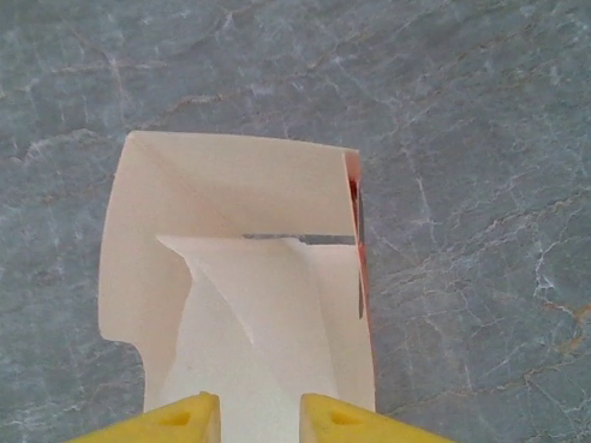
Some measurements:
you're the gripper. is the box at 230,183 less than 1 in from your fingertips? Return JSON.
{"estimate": false}
